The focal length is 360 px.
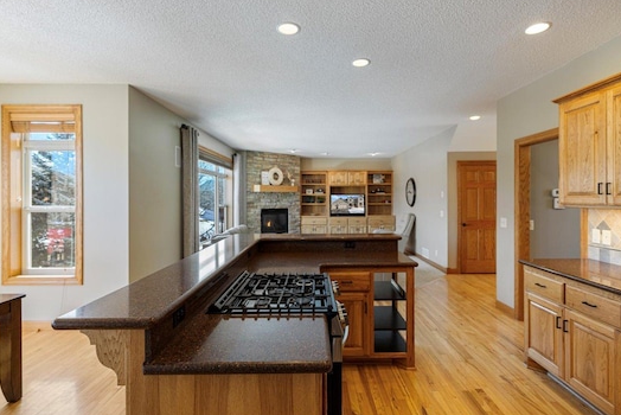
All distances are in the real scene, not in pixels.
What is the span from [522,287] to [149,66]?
4.42 m

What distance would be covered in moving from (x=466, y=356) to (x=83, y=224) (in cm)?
392

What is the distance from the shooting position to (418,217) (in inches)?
320

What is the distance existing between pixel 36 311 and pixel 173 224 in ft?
5.66

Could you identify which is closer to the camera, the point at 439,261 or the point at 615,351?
the point at 615,351

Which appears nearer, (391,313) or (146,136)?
(391,313)

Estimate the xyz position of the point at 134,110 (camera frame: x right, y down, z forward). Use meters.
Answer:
(-1.89, -1.04, 3.93)

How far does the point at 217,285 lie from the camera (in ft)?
6.54

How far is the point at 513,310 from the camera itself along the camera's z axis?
408cm

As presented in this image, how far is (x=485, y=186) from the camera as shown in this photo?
6.61m

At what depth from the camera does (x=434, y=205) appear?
722 centimetres

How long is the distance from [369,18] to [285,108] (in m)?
2.49

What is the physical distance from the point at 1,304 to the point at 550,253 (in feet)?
18.4

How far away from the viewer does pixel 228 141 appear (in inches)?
293

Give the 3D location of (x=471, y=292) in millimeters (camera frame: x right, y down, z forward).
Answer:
(2365, 1246, 5278)

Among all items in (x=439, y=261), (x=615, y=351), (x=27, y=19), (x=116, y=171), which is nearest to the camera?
(x=615, y=351)

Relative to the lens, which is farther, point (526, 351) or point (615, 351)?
point (526, 351)

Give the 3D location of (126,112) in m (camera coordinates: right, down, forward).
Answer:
(-1.92, -1.00, 3.80)

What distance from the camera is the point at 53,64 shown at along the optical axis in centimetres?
326

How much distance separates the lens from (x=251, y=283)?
2.08m

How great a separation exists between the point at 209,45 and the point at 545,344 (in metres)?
3.32

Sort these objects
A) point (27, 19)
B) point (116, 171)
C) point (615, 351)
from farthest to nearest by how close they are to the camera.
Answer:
1. point (116, 171)
2. point (27, 19)
3. point (615, 351)

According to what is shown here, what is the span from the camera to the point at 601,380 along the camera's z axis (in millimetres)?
2022
